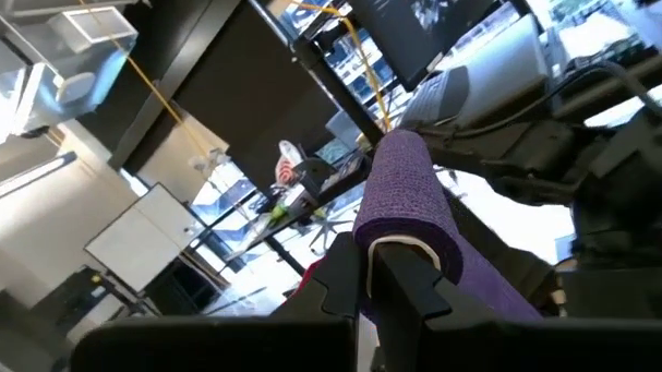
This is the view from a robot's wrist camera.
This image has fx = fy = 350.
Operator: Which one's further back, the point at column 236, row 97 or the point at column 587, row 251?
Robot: The point at column 236, row 97
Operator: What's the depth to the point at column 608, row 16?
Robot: 2.5 feet
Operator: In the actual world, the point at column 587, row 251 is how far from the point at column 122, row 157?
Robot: 15.7 feet
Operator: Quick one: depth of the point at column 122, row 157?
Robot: 13.8 feet
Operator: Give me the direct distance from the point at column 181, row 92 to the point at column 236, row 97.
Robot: 2.1 feet
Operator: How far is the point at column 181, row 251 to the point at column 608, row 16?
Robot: 14.4 feet
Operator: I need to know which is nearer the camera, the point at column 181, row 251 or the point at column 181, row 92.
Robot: The point at column 181, row 92
